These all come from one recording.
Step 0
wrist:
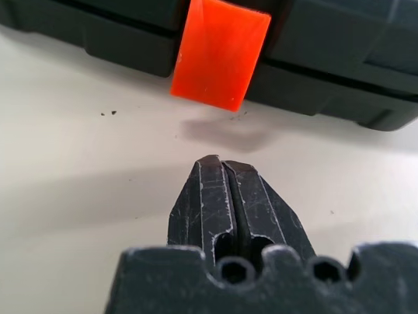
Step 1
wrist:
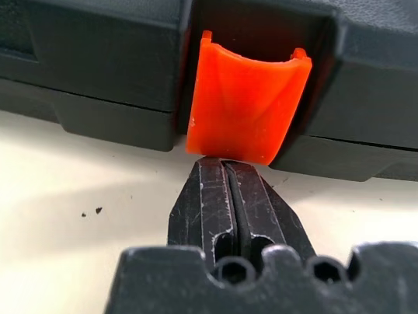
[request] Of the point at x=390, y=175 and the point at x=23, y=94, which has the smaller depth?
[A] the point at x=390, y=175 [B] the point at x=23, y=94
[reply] B
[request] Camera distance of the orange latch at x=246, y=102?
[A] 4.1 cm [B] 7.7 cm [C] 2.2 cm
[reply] B
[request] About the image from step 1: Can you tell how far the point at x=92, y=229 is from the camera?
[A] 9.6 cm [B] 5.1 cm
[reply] A
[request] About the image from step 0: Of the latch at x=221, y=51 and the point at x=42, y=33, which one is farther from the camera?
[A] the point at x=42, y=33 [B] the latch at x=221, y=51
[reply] A
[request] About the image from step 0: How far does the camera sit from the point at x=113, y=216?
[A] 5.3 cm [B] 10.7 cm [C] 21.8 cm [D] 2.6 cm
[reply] B
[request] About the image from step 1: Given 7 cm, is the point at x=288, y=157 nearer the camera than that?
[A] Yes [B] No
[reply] B
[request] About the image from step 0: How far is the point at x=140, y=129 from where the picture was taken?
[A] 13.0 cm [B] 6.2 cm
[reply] A
